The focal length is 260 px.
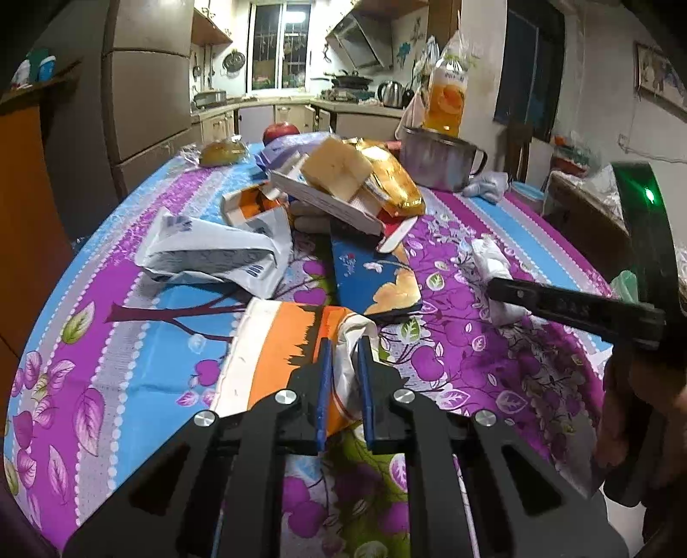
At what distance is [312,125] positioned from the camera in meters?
1.744

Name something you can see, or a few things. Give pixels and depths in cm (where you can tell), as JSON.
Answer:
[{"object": "flattened white box", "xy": [326, 202], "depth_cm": 19.6}, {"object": "tan block", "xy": [337, 174], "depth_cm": 18.8}, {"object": "blue carton", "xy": [372, 275], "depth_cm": 18.3}, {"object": "table", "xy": [107, 344]}]

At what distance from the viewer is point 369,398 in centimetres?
7.9

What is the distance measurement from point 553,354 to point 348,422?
18.3cm

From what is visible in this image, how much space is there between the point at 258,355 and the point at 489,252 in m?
0.212

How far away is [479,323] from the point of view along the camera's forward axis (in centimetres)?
19.0

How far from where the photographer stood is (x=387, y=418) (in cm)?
7.2

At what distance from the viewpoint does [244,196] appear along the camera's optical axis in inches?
9.25

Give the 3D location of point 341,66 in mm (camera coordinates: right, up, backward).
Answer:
(-58, 2640, -2391)

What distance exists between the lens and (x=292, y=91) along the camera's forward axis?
8.568 feet

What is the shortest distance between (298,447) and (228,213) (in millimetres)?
225

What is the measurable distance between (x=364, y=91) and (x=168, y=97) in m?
1.605

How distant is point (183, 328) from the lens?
6.38 inches

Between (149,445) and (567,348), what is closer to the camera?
(149,445)

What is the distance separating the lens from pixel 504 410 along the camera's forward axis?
132 millimetres

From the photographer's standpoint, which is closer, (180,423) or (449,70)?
(180,423)

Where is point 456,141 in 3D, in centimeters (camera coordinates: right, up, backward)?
(21.9, 28.3, -43.4)

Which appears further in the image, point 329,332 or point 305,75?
point 305,75
